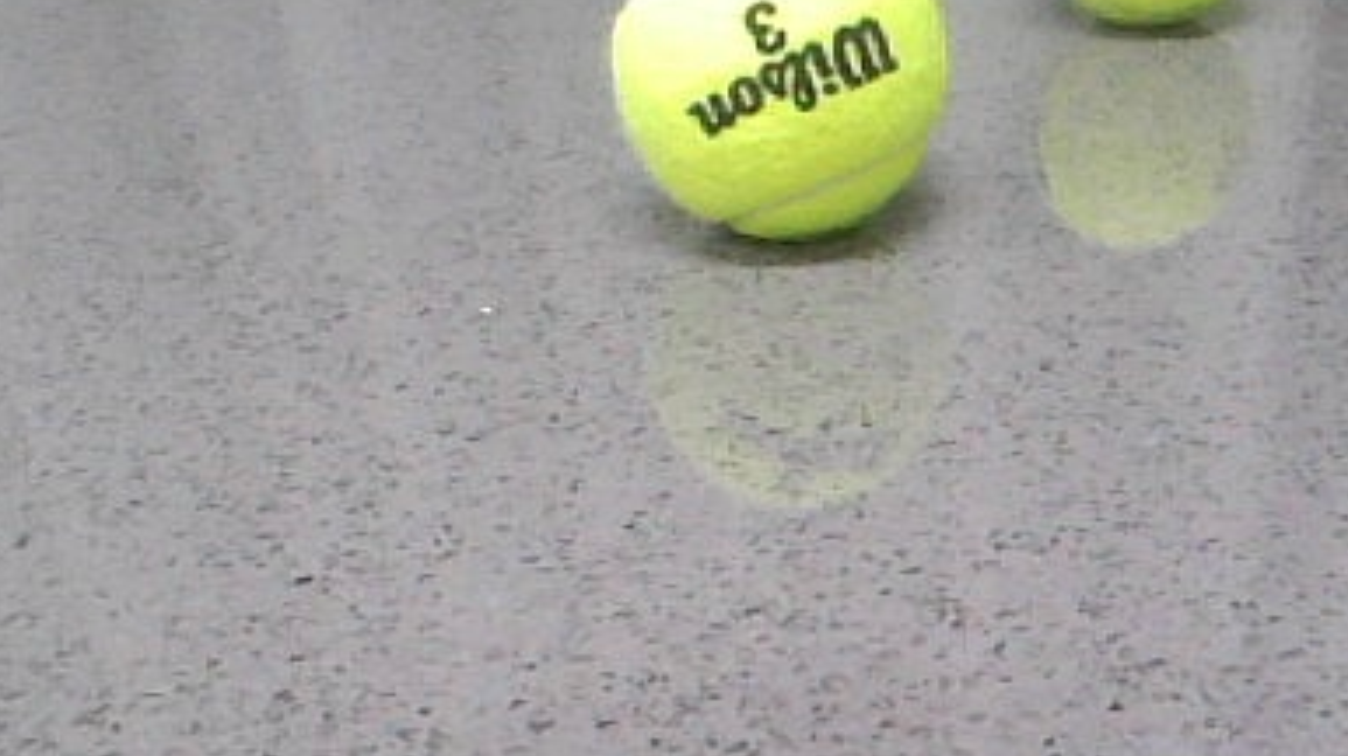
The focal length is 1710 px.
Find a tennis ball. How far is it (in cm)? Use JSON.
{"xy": [782, 43], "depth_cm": 32.7}
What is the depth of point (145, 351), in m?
0.331
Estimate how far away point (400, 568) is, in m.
0.261
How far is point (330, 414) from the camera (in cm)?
30.5
